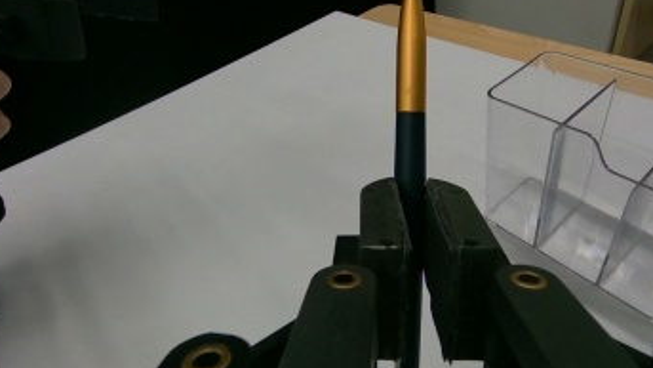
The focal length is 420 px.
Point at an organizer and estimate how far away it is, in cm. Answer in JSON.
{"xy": [600, 203], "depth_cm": 20.2}
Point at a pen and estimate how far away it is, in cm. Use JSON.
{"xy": [410, 126], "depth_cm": 8.6}
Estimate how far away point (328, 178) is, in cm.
34.8
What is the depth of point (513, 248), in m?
0.269
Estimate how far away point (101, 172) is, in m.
0.405
